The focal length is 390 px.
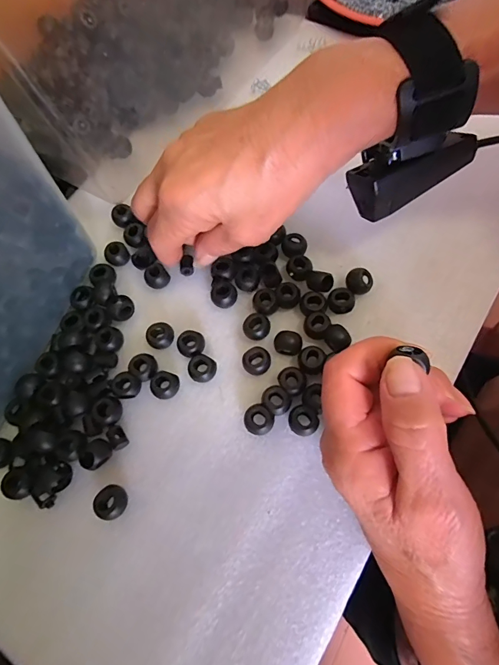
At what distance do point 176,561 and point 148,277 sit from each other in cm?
19.1

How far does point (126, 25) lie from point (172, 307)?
0.317 metres

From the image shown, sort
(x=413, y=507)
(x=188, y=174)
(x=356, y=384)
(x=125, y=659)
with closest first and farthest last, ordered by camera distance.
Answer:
(x=413, y=507) → (x=356, y=384) → (x=188, y=174) → (x=125, y=659)

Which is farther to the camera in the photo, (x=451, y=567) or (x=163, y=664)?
(x=163, y=664)

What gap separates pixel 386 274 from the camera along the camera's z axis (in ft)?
0.915

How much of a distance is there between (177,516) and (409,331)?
0.195 meters

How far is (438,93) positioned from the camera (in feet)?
0.587

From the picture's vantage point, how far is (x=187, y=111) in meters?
0.370

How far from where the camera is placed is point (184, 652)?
22.2cm

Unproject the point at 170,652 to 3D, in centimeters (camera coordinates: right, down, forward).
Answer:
(-4.4, 18.1, 22.4)

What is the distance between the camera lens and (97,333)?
0.287 meters

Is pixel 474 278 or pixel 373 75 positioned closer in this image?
pixel 373 75

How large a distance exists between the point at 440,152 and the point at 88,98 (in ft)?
1.084

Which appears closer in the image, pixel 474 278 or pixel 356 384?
pixel 356 384

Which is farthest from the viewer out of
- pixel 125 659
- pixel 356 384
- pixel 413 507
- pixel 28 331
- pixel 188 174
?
pixel 28 331

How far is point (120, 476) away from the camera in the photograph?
0.254 m

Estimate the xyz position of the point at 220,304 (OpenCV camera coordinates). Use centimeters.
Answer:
(-2.1, -2.0, 28.1)

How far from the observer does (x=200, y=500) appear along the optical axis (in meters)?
0.245

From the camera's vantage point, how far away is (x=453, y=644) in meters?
0.169

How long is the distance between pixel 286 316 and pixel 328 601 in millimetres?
175

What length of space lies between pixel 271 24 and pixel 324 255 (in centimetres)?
29.5

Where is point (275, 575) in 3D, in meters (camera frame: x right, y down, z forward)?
(0.015, 0.139, 0.223)

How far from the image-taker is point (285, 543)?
0.746 ft
